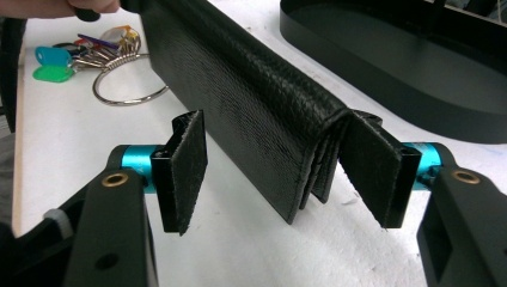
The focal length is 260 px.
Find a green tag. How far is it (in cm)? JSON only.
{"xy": [55, 74], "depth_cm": 27.3}
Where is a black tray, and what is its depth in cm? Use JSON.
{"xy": [417, 52], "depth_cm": 28.2}
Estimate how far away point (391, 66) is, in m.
0.266
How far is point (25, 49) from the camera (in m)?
0.322
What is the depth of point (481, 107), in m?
0.221
